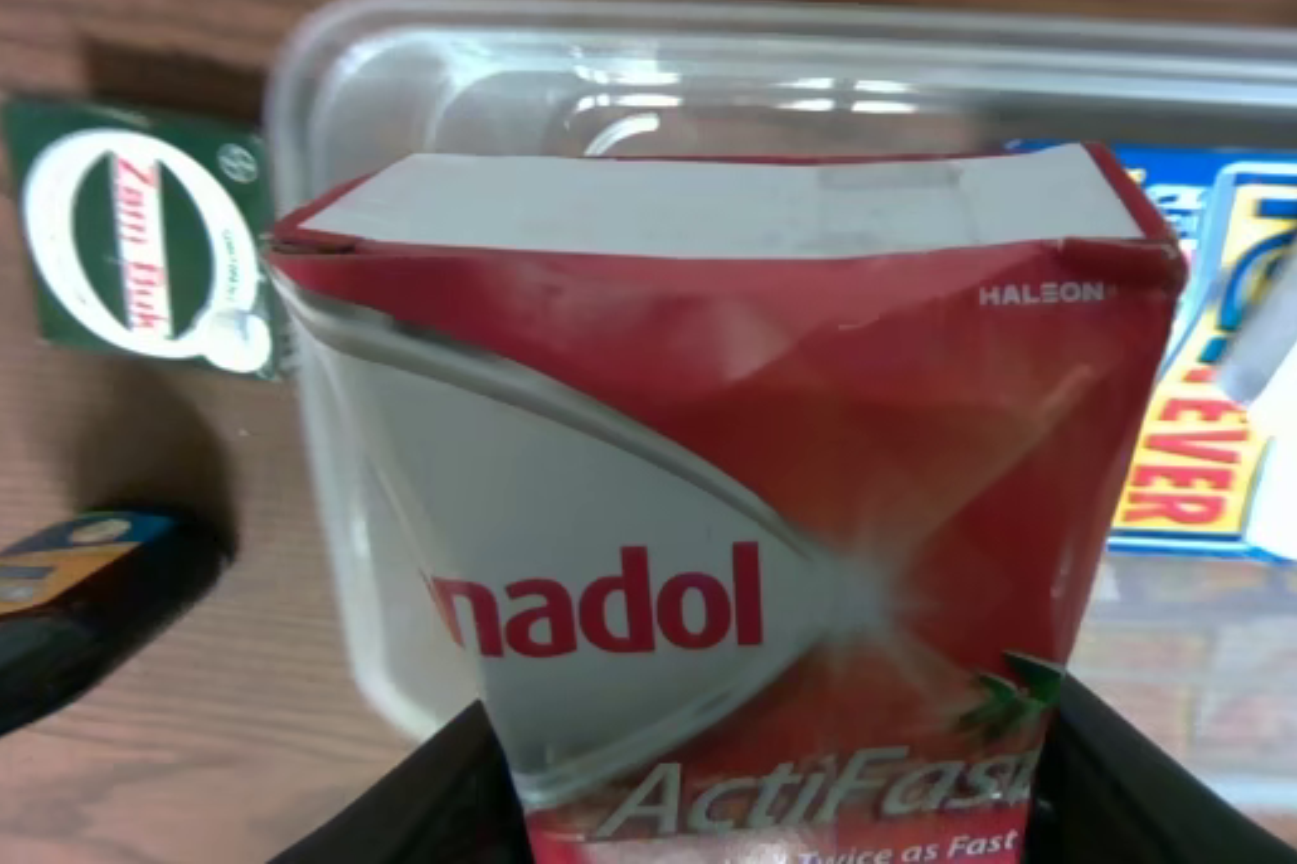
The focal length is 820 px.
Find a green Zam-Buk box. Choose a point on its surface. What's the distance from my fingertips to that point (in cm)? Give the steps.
Where the fingertips would meet: at (756, 701), depth ~ 9.5 cm
Green Zam-Buk box: at (139, 182), depth ~ 19.8 cm
Forward = object depth - fingertip depth = 19.8 - 9.5 = 10.3 cm
Right of the fingertips ~ -15.2 cm
Down from the fingertips ~ -9.0 cm
Total distance = sqrt(forward**2 + right**2 + down**2) = sqrt(10.3**2 + (-15.2)**2 + (-9.0)**2) = 20.4 cm
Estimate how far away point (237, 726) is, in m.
0.29
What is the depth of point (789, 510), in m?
0.06
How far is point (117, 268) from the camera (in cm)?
20.4
